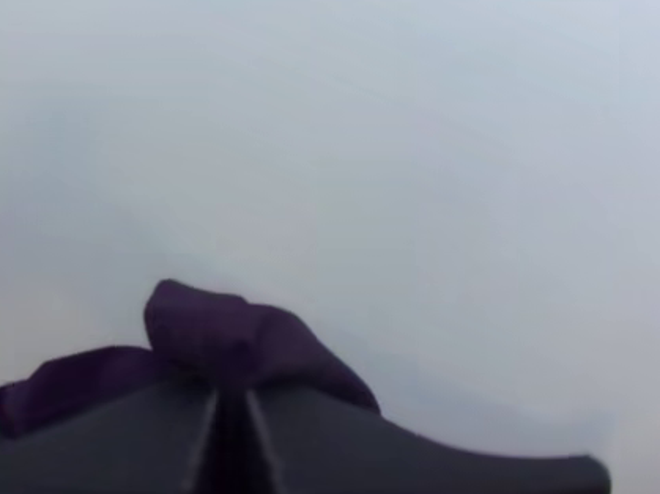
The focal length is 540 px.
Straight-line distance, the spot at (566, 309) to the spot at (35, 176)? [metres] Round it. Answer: ~0.54 metres.
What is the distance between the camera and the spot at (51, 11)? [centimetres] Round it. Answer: ~34 centimetres.
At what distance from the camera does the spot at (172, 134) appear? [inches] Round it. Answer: ~16 inches.
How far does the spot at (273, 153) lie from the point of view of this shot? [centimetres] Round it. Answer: ~42 centimetres.
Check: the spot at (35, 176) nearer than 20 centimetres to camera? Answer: No.
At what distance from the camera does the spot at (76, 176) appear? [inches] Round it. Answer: ~16 inches.
